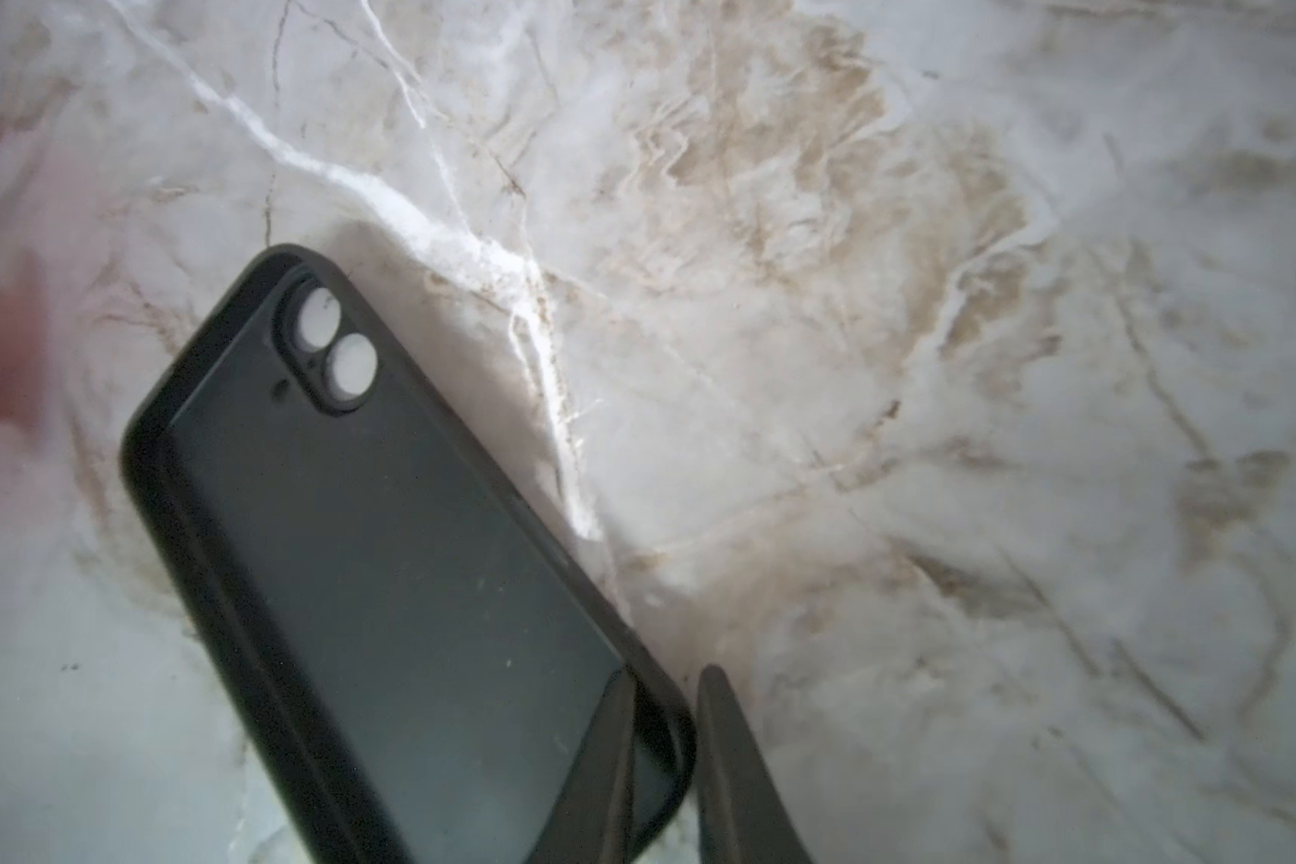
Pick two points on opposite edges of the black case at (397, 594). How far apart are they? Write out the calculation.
Real size ≈ 8.0 cm
Edges: (244, 718), (520, 497)
Size in the image = √((520 - 244)² + (718 - 497)²) = 354 px
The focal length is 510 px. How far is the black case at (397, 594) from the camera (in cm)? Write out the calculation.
Depth = focal length × real size / size in the image = 510 × 8.0 / 354 = 11.5 cm
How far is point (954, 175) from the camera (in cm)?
10.5
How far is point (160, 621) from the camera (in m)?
0.129
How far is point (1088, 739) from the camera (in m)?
0.084
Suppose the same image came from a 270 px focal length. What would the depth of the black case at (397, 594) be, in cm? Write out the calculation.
Depth = focal length × real size / size in the image = 270 × 8.0 / 354 = 6.1 cm
